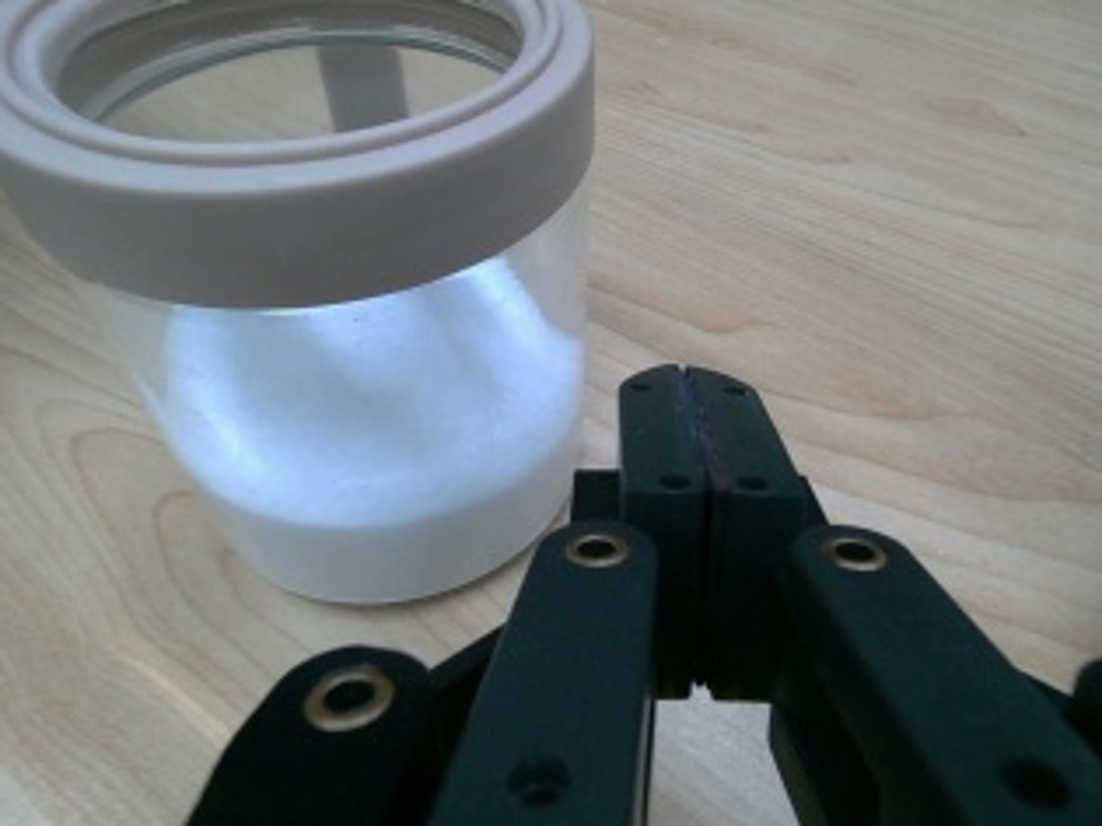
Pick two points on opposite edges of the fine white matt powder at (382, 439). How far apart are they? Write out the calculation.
Physical span ≈ 6.5 cm
Edges: (190, 469), (577, 409)
Span in pixels = √((577 − 190)² + (469 − 409)²) = 392 px
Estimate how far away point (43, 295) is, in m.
0.198
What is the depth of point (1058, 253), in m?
0.233
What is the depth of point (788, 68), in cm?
31.1
